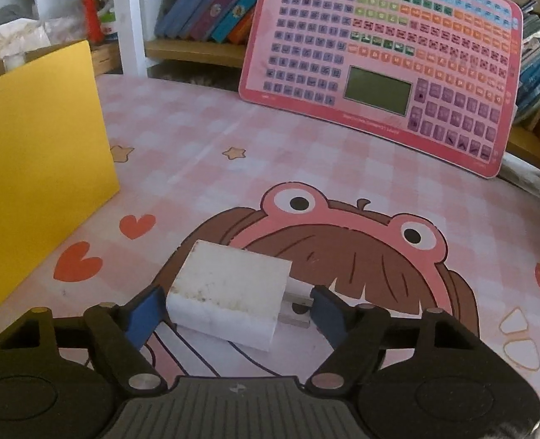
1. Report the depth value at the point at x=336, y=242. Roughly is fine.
Approximately 20 centimeters
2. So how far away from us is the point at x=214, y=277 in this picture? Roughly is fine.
Approximately 14 centimeters
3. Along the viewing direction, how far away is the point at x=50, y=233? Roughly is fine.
Approximately 16 centimeters
